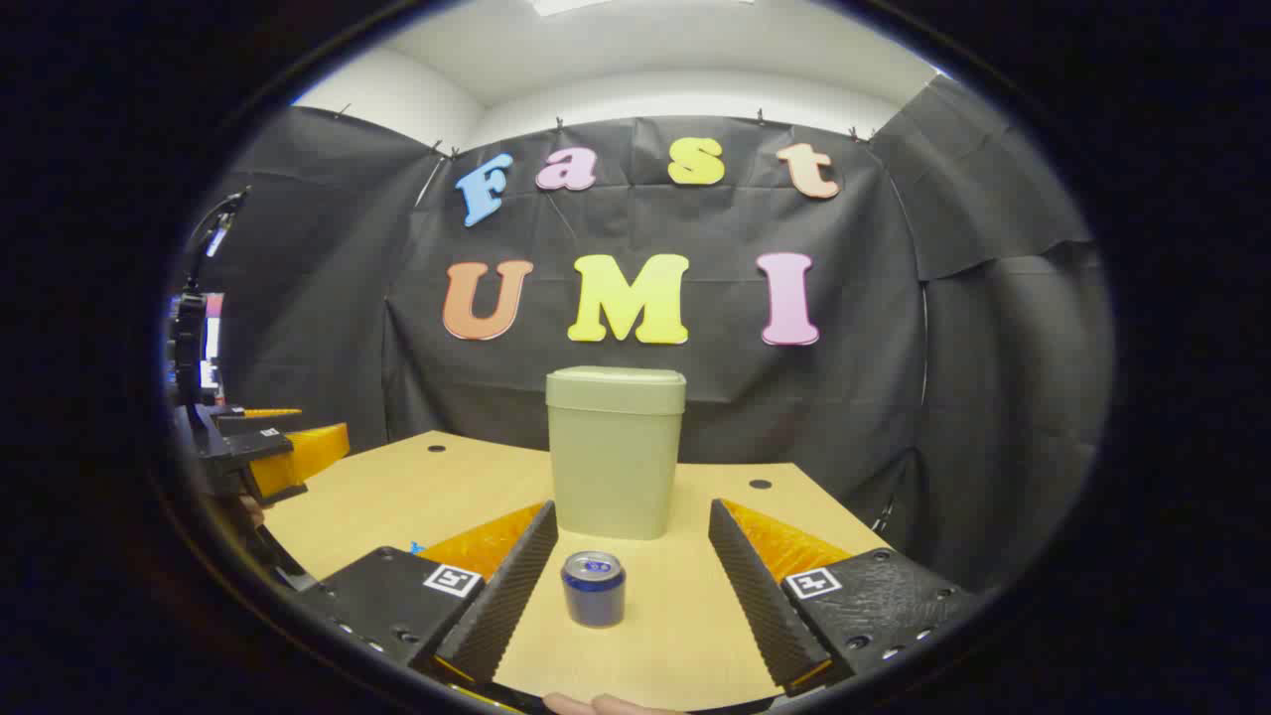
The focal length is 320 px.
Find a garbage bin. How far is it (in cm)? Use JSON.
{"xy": [616, 452], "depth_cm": 43.4}
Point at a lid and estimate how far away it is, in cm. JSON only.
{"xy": [616, 376], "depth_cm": 42.9}
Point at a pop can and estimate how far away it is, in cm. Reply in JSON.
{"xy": [594, 588], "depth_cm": 21.5}
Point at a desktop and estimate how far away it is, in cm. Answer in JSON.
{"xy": [417, 497], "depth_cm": 47.5}
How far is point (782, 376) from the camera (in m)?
0.815
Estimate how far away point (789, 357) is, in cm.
80.3
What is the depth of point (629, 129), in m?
0.899
